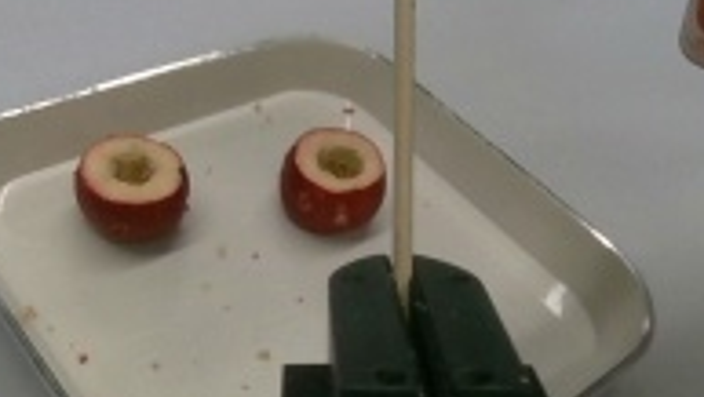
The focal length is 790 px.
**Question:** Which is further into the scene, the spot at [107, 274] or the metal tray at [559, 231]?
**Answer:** metal tray at [559, 231]

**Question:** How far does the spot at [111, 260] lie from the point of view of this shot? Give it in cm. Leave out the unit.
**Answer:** 20.3

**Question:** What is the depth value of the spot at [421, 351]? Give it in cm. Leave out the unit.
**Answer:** 9.1

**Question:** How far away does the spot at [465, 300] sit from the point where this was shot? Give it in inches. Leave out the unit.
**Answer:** 3.7

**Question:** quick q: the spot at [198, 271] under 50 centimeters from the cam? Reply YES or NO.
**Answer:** YES

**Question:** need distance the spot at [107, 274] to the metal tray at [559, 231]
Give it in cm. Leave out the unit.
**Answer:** 12.9

